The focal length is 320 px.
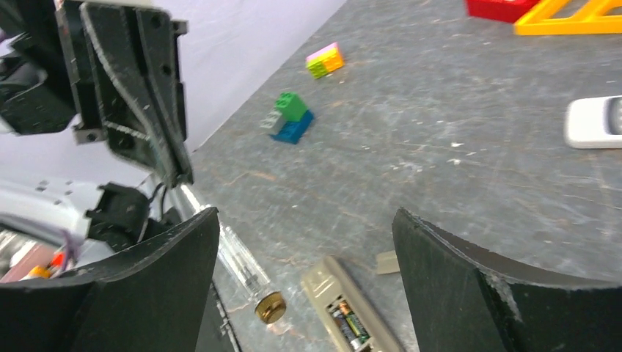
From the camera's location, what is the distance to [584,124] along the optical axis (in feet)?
0.970

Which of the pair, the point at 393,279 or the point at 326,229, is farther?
the point at 326,229

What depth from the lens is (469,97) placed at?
40.3 centimetres

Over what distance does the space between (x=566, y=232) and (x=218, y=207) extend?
18.87 inches

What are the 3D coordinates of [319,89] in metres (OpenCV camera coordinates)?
(0.019, -0.167, 0.602)

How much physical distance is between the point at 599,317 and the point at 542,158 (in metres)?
0.329

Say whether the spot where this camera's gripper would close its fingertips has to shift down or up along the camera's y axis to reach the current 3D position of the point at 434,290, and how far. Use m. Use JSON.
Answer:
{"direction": "down", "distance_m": 0.019}

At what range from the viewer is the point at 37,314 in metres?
0.050

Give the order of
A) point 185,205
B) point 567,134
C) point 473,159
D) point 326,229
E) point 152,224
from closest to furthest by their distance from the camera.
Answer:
point 567,134, point 473,159, point 326,229, point 152,224, point 185,205

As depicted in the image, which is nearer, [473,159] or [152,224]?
[473,159]

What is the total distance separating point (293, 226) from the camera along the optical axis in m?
0.438

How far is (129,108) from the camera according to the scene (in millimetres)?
223

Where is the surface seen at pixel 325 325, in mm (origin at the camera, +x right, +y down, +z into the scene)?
(16, 148, 315)

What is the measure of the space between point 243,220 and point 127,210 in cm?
16.8

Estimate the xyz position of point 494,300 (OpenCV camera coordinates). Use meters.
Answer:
(0.040, 0.027, 0.068)

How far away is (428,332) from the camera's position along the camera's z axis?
10.5 cm

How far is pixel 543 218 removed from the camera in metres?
0.283

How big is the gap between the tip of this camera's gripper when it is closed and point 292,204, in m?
0.316

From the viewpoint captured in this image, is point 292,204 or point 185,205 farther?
point 185,205

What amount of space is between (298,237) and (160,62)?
276mm

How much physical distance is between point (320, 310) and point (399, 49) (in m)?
0.439

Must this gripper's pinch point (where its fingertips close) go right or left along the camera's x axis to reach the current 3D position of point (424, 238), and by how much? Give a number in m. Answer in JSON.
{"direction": "right", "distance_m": 0.041}

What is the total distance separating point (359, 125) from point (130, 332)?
17.35 inches

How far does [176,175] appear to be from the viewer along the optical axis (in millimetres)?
194

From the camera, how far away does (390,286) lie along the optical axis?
1.054ft

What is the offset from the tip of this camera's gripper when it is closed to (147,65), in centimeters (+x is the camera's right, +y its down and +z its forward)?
(-10.6, -9.1, 6.0)

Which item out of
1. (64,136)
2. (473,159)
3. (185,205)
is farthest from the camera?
(64,136)
